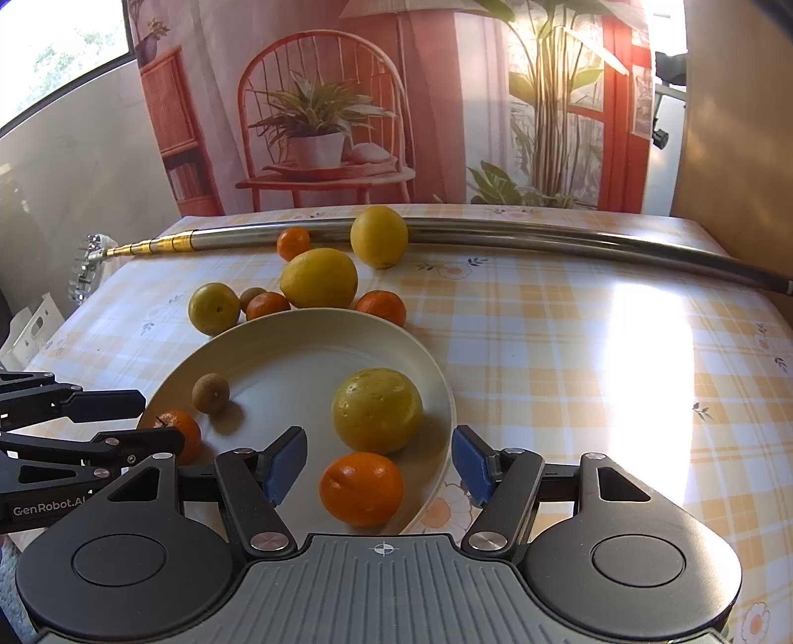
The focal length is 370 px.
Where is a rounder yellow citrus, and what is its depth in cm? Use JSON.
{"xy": [379, 237], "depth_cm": 32.2}
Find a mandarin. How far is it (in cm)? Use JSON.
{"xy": [382, 306], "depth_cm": 26.1}
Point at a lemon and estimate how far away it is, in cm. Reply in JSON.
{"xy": [318, 277], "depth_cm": 27.5}
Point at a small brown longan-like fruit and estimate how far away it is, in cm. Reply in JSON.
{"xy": [211, 393], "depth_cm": 22.2}
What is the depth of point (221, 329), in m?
0.29
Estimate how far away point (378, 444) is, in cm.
17.8
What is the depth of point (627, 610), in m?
0.03
